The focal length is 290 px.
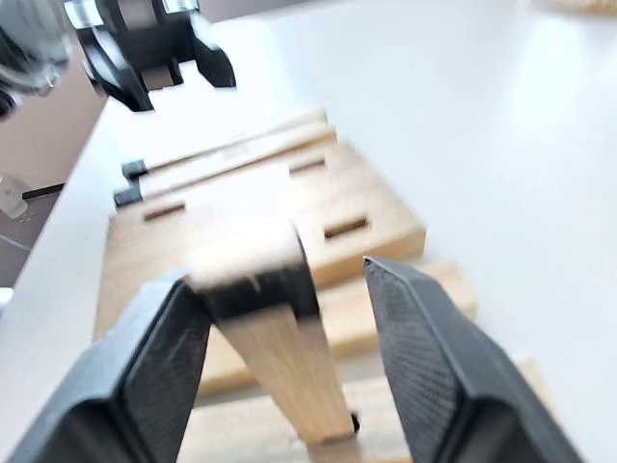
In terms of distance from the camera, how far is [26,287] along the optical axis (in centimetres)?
25.5

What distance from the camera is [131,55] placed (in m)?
0.181

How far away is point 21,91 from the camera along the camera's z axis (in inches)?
11.10

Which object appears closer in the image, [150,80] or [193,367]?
[193,367]

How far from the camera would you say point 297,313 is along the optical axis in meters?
0.076

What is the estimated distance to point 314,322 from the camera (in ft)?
0.256

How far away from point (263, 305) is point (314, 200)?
0.556 feet

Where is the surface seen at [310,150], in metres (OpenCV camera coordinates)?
(0.008, -0.093, 0.281)

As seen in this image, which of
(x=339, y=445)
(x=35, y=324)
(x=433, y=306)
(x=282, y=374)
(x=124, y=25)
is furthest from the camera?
(x=35, y=324)

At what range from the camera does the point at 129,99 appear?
5.89 inches

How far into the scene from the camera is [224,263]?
76 mm

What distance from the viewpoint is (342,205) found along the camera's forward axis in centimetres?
22.4

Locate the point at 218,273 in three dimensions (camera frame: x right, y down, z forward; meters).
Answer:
(-0.022, 0.007, 0.075)

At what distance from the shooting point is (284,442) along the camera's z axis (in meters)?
0.131

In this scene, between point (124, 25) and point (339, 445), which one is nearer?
point (339, 445)

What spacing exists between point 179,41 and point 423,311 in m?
0.223

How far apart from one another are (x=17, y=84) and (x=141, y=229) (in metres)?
0.197

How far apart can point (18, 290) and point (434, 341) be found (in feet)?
1.112

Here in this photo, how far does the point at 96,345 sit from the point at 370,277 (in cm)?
7.6

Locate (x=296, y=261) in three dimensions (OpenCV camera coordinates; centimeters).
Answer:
(-0.2, 0.4, 7.3)

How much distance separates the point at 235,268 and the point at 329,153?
221 millimetres

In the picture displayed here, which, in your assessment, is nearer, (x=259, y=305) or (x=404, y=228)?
(x=259, y=305)

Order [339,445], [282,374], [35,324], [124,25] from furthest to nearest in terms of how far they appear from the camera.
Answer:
[35,324] → [124,25] → [339,445] → [282,374]
